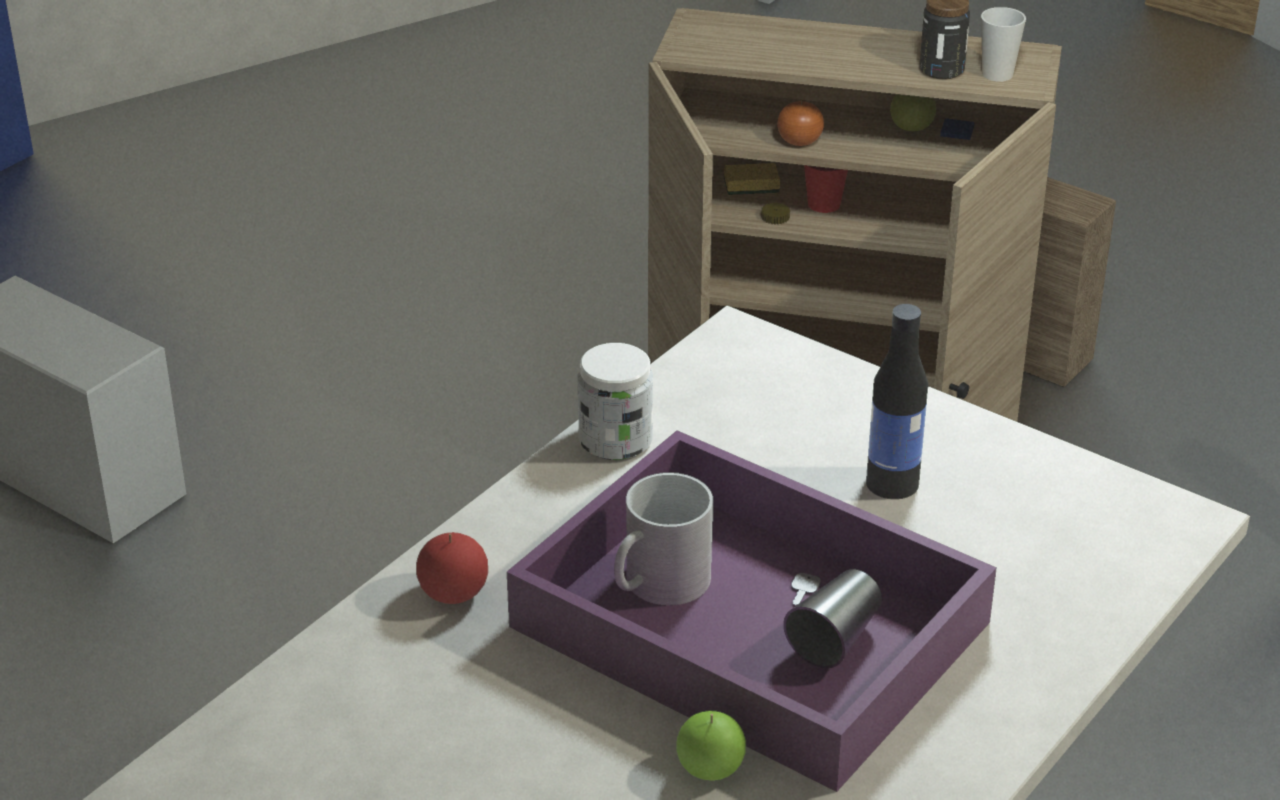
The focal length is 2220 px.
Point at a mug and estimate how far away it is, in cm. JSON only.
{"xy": [667, 539], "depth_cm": 227.4}
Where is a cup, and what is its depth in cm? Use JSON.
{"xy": [832, 618], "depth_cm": 220.6}
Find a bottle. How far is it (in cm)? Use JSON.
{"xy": [898, 412], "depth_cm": 240.6}
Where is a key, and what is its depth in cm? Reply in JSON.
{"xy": [804, 586], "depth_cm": 234.5}
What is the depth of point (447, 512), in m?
3.890
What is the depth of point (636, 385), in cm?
248.1
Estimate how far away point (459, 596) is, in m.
2.301
